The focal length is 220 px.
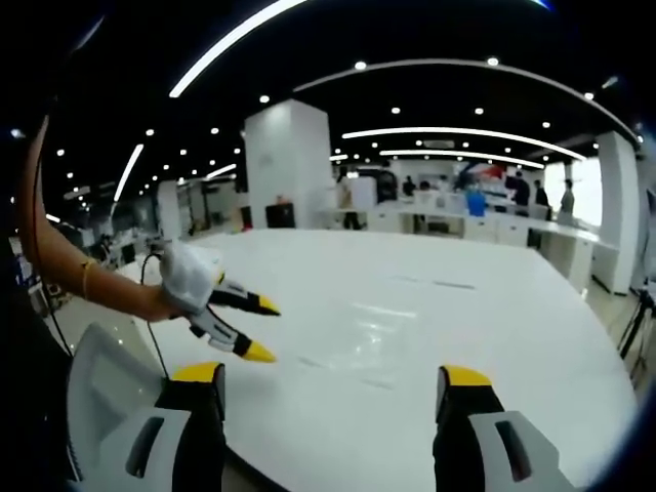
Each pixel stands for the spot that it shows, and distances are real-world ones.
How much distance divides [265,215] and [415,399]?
289.7 cm

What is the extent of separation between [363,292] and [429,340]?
0.235m

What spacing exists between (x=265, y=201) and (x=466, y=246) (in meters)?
2.589

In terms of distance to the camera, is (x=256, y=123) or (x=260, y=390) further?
(x=256, y=123)

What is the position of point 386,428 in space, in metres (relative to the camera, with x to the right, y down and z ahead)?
(0.070, 0.199, 0.197)

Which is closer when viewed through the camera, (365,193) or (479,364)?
(479,364)

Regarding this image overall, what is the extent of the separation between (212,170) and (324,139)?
294.9 cm

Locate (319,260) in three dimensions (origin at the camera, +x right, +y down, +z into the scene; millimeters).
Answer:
(-34, -5, 824)

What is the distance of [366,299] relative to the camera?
51.4 cm

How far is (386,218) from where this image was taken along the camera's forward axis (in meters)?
2.458

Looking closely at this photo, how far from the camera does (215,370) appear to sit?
0.087 meters

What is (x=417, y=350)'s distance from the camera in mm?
328

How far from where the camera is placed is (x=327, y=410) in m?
0.234

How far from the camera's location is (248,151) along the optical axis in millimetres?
2684

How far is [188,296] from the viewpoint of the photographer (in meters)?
0.202

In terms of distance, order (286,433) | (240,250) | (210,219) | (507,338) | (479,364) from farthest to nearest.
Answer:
(210,219) → (240,250) → (507,338) → (479,364) → (286,433)

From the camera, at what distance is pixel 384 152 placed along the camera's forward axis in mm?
4966

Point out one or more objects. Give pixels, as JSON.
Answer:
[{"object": "thin gold bracelet", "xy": [86, 278]}]
